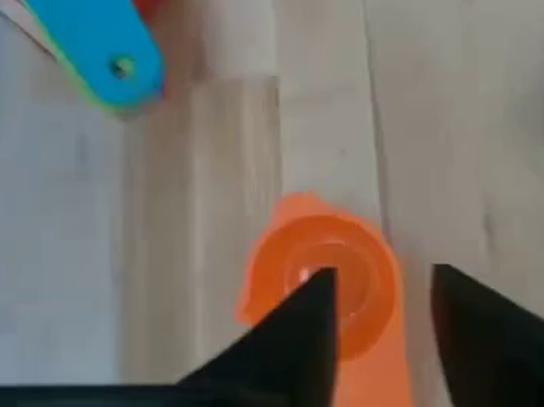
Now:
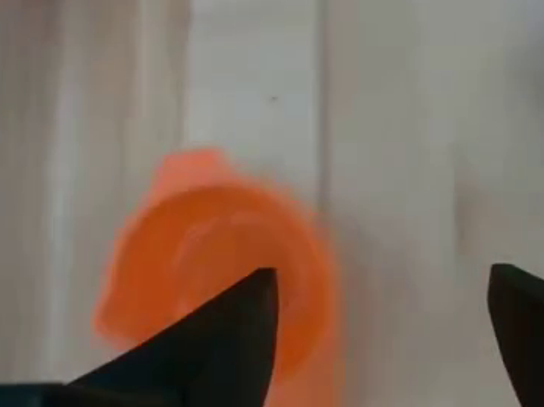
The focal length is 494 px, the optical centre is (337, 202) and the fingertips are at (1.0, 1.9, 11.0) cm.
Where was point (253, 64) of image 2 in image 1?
[327, 130]
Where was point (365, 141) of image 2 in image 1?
[414, 177]
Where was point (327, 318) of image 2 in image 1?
[396, 304]
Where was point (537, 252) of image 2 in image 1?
out of view
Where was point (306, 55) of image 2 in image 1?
[365, 120]
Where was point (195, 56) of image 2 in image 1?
[286, 129]
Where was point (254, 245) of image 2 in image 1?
[340, 256]
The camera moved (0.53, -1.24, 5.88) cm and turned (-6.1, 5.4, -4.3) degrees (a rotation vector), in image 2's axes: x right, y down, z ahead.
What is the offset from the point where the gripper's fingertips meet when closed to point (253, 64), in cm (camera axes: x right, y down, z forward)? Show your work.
In image 1: (327, 130)
Lens distortion: small
With the camera's turn undone = (327, 130) rotated by (6.1, -5.4, 4.3) degrees = (287, 72)
Disparity in x = 287 - 253 = 34 px
Pixels from centre = 287 - 337 = -50 px
Depth = (focal length × move right - pixels from centre × move ahead) / disparity = (494 × 0.53 - (-50) × 5.88) / 34 = (261.82 - (-294)) / 34 = 555.82 / 34 = 16.3 cm
Right of the camera = (x - centre x) × depth / focal length = (253 - 337) × 16.3 / 494 = -2.8 cm
Down from the camera = (y - centre y) × depth / focal length = (64 - 202) × 16.3 / 494 = -4.6 cm
Offset = (right, down, depth) - fingertips = (-2.8, -4.6, 16.3) - (1.0, 1.9, 11.0) = (-3.8, -6.5, 5.3) cm
Between the fingers? no
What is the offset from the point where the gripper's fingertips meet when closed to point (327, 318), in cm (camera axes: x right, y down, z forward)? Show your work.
In image 1: (396, 304)
Lens distortion: small
With the camera's turn undone = (396, 304) rotated by (6.1, -5.4, 4.3) degrees = (343, 252)
Disparity in y = 252 - 318 = -66 px
Pixels from centre = 252 - 202 = 50 px
Depth = (focal length × move down - pixels from centre × move ahead) / disparity = (494 × (-1.24) - 50 × 5.88) / (-66) = (-612.56 - 294) / (-66) = -906.56 / (-66) = 13.7 cm
Right of the camera = (x - centre x) × depth / focal length = (327 - 337) × 13.7 / 494 = -0.3 cm
Down from the camera = (y - centre y) × depth / focal length = (318 - 202) × 13.7 / 494 = 3.2 cm
Offset = (right, down, depth) - fingertips = (-0.3, 3.2, 13.7) - (1.0, 1.9, 11.0) = (-1.3, 1.3, 2.7) cm
Between the fingers? no
